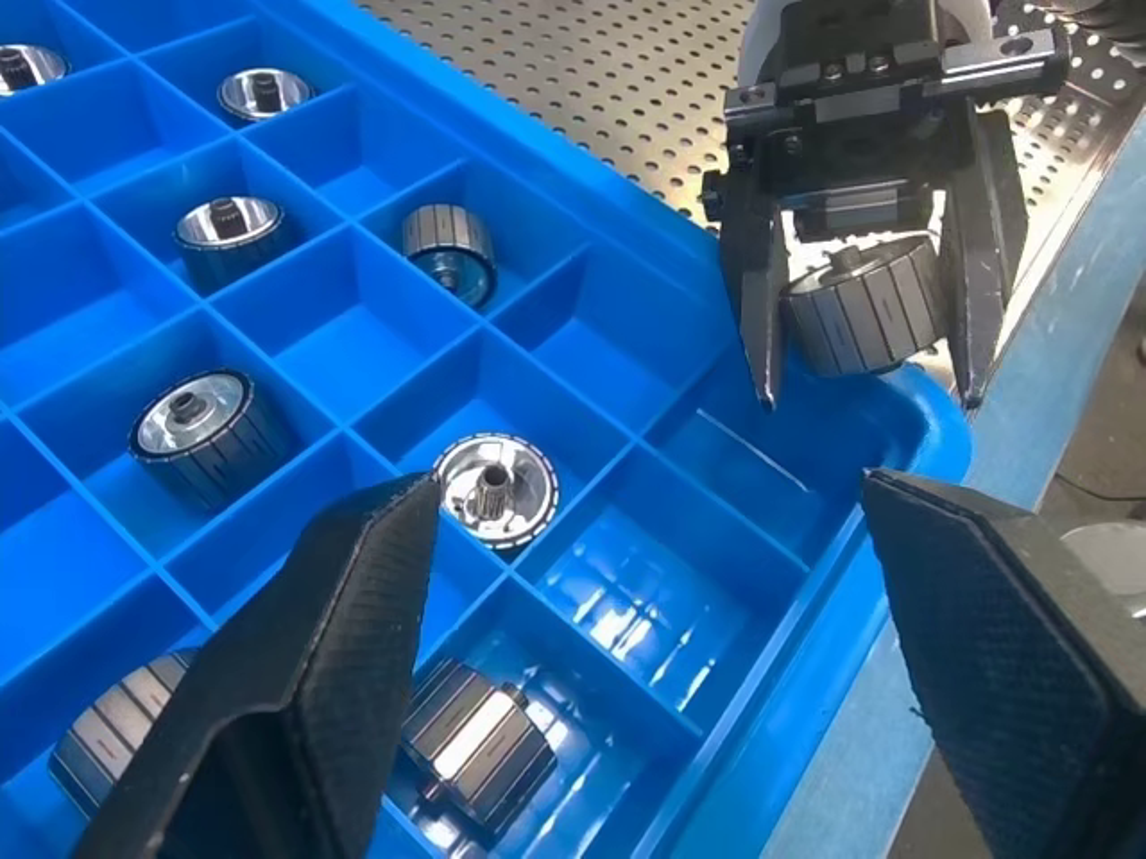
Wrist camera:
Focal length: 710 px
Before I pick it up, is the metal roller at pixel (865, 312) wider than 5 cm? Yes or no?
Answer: No.
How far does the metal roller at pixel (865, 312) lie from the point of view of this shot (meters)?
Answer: Depth: 0.167 m.
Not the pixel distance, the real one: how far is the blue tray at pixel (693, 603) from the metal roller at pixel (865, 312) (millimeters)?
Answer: Best guess: 94 mm.
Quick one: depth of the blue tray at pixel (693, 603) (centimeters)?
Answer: Its depth is about 20.6 cm.
